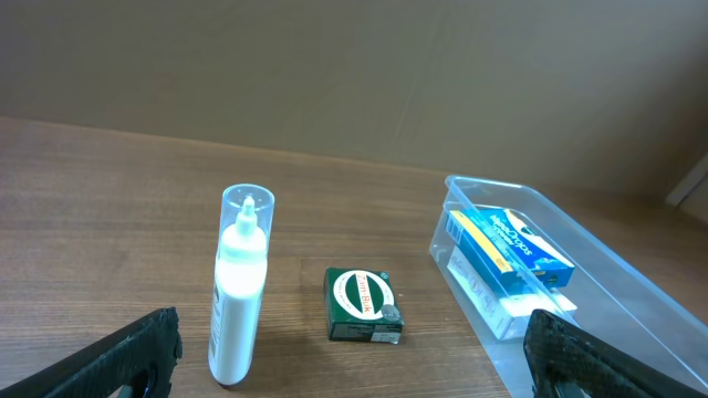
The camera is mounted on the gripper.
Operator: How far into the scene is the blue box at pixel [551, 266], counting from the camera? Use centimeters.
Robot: 33.7 centimeters
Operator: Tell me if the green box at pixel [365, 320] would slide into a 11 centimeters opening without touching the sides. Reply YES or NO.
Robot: YES
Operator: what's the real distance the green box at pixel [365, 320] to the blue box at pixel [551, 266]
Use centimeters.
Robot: 18.4 centimeters
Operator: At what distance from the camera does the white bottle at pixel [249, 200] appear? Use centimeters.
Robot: 20.3 centimeters
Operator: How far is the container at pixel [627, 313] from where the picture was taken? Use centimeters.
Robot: 32.0 centimeters
